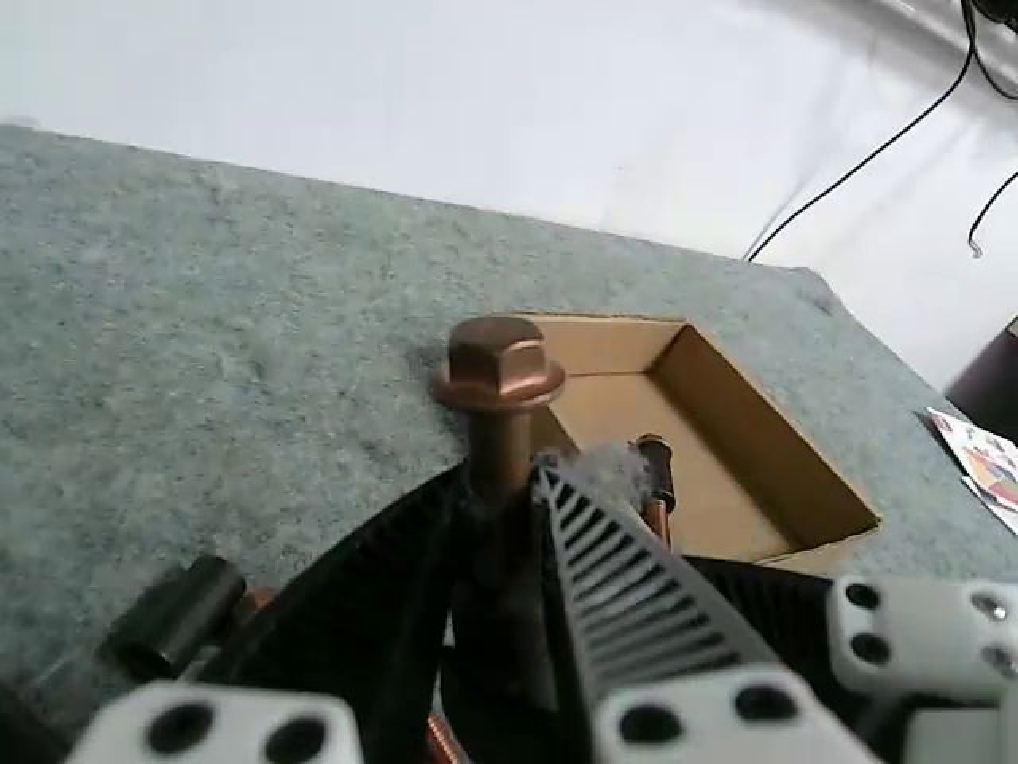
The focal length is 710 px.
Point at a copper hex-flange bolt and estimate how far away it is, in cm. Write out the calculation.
Pixel: (497, 378)
Edges: (433, 384), (528, 420)
Span in the image = √((528 − 433)² + (420 − 384)²) = 102 px
Actual span ≈ 1.6 cm
Depth = focal length × actual span / span in the image = 710 × 1.6 / 102 = 11.1 cm
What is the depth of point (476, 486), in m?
0.117
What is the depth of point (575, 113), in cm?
50.5
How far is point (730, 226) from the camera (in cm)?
66.2
